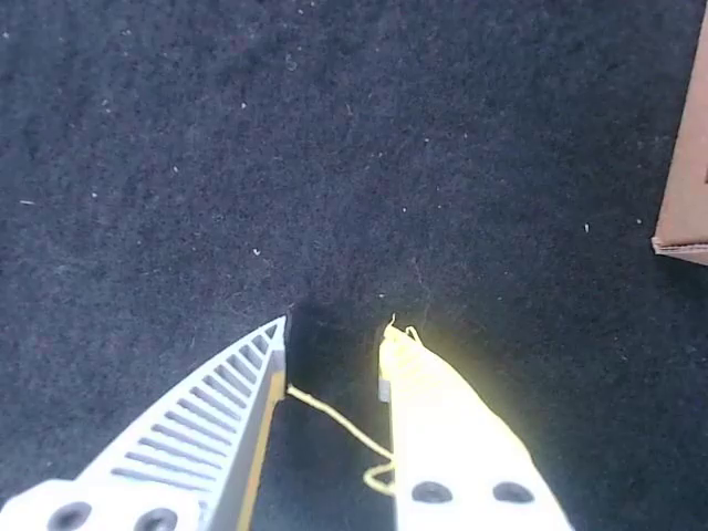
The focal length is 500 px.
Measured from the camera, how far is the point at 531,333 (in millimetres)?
138

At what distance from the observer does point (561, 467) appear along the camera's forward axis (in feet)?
0.448

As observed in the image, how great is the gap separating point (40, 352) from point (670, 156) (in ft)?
0.593

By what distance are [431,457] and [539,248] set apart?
0.076 meters

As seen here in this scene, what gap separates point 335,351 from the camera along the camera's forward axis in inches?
5.44

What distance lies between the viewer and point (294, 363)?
0.138 meters

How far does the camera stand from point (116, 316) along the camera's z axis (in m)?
0.137

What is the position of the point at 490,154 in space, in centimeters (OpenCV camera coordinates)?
(4.1, -2.9, 13.9)

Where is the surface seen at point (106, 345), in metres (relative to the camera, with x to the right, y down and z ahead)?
(-0.062, 0.023, 0.133)

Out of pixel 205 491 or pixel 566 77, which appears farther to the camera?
pixel 566 77

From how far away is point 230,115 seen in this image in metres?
0.140

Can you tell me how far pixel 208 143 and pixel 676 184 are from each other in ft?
0.416

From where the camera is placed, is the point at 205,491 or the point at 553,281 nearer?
the point at 205,491

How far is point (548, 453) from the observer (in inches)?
5.38

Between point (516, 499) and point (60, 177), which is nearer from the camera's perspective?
point (516, 499)

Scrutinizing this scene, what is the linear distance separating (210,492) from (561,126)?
0.124 metres

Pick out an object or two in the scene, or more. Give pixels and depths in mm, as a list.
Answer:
- black table (222, 133): 140 mm

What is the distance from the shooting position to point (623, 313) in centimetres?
13.8
